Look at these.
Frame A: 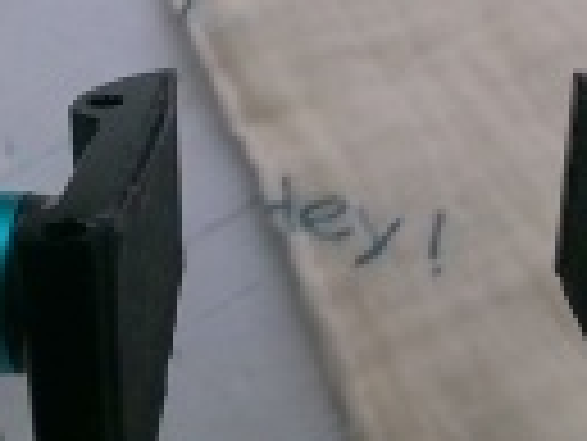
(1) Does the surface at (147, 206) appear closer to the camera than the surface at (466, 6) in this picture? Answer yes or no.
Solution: Yes
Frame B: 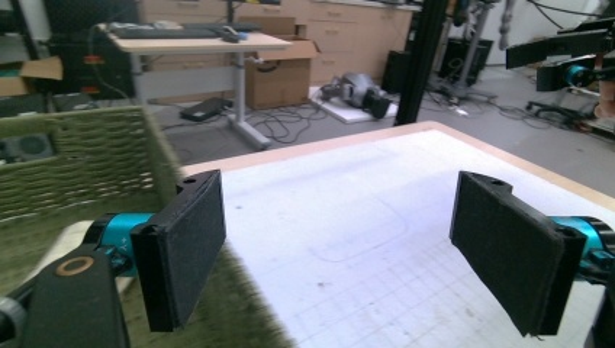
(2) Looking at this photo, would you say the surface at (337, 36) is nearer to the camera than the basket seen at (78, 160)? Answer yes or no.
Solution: No
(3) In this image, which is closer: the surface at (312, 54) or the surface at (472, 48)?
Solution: The surface at (312, 54)
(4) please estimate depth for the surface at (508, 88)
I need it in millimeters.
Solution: 4139 millimetres
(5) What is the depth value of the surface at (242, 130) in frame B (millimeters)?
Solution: 2099 millimetres
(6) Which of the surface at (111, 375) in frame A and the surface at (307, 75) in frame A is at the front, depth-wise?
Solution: The surface at (111, 375) in frame A
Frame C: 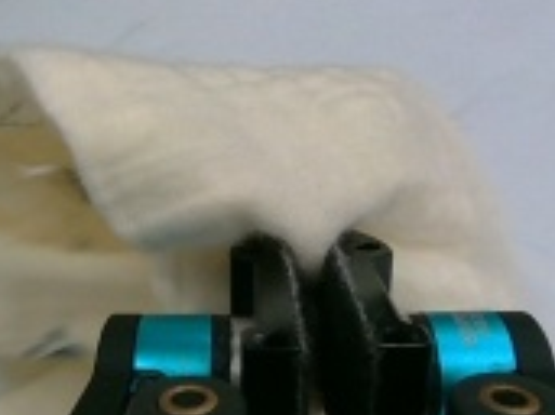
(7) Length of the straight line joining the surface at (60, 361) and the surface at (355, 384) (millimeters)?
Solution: 118 millimetres
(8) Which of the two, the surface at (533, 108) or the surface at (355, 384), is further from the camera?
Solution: The surface at (533, 108)
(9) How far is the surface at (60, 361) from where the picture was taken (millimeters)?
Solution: 180 millimetres
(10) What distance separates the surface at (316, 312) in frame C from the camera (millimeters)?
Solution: 103 millimetres
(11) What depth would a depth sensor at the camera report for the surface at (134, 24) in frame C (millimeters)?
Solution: 318 millimetres
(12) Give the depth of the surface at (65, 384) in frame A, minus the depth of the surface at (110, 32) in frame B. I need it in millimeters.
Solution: -1332 millimetres
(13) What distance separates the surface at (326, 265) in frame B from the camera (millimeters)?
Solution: 343 millimetres
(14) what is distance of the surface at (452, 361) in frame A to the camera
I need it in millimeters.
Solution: 139 millimetres
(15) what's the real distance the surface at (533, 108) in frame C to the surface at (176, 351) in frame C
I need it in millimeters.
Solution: 208 millimetres
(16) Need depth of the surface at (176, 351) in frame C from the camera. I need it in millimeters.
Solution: 82 millimetres
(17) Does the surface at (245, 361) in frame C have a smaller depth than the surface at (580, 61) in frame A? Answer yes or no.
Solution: Yes
